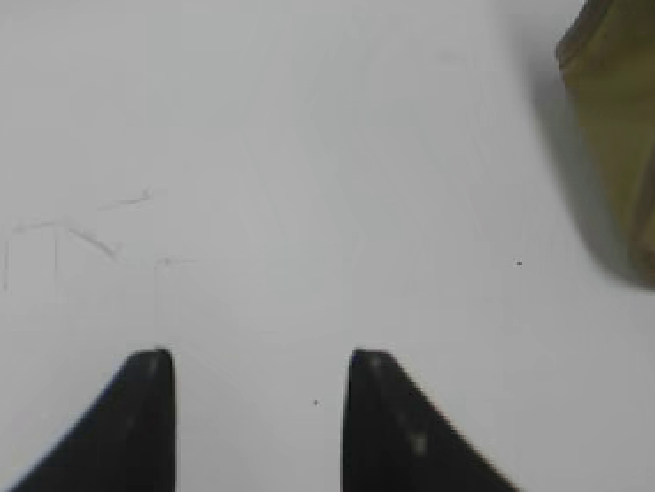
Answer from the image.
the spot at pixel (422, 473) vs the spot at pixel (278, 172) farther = spot at pixel (278, 172)
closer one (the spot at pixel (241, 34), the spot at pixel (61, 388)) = spot at pixel (61, 388)
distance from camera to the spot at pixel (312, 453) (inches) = 14.8
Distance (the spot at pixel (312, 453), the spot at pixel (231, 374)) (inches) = 2.0
